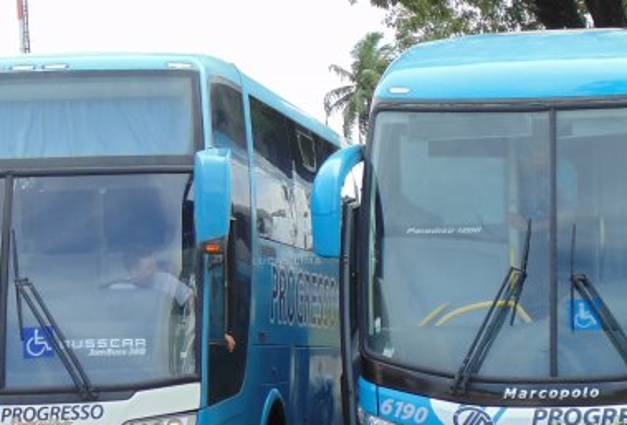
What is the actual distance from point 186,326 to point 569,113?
8.88 feet

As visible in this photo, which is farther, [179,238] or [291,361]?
[291,361]

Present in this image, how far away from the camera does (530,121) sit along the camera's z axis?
1083 cm

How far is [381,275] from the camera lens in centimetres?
1085

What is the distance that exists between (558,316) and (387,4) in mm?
12690

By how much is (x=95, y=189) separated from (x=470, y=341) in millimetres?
2498

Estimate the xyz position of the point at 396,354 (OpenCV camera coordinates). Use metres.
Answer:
(0.50, 0.87, 10.61)

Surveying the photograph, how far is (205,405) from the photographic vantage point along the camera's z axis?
34.8 feet

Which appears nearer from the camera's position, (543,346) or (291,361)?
(543,346)

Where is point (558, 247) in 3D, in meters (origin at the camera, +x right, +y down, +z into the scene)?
(1.48, 0.21, 10.53)

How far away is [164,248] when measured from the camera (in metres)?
10.7

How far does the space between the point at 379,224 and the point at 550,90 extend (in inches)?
52.9

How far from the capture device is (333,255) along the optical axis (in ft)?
35.2

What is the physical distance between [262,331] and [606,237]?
2.92 m

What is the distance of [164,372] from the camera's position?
10449 millimetres

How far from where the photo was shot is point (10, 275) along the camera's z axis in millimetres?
10614

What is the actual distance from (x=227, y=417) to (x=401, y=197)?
1.80 m

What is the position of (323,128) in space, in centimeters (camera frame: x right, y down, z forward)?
(9, -79, 1628)

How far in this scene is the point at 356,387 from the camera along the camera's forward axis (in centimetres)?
1112

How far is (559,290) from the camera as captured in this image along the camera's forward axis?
411 inches
